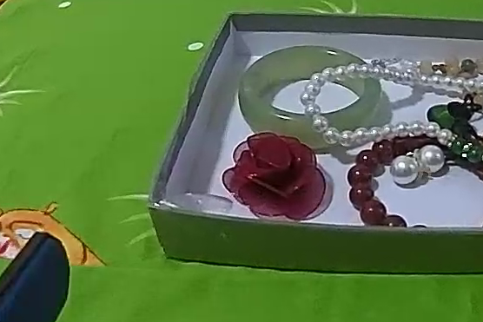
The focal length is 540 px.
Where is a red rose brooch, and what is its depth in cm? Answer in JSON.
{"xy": [275, 175], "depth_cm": 23.4}
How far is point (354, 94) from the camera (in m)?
0.31
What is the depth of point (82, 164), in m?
0.27
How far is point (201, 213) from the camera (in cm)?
20.0
